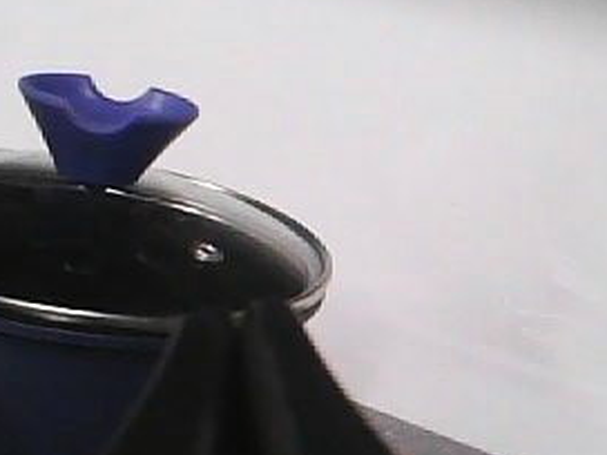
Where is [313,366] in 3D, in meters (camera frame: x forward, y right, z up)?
(0.099, 0.001, -0.012)

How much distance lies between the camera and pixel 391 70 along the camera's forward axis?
0.610m

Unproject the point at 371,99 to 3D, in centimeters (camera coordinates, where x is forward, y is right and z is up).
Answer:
(61.8, 3.9, 7.3)

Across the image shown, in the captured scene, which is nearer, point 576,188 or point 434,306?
point 576,188

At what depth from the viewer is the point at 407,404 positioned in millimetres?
647

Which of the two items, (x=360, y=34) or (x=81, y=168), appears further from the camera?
(x=360, y=34)

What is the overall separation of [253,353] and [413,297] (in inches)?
21.13

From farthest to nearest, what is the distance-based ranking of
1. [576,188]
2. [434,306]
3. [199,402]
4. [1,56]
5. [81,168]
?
[1,56] > [434,306] > [576,188] > [81,168] > [199,402]

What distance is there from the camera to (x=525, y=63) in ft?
1.904

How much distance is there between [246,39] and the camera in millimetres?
641

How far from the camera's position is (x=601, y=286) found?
0.589 meters

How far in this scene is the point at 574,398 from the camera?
607 millimetres

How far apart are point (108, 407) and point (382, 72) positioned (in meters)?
0.347

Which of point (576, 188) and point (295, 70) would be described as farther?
point (295, 70)

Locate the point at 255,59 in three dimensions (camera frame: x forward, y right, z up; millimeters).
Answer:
(642, -28, 100)

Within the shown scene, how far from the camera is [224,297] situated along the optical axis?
33.6cm

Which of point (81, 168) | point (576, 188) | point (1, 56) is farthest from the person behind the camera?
point (1, 56)

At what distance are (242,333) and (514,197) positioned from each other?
1.661ft

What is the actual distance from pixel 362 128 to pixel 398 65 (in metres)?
0.042

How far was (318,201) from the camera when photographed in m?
0.644

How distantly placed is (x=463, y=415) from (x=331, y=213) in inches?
5.26

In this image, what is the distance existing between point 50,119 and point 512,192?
0.316 meters

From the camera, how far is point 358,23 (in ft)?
2.007
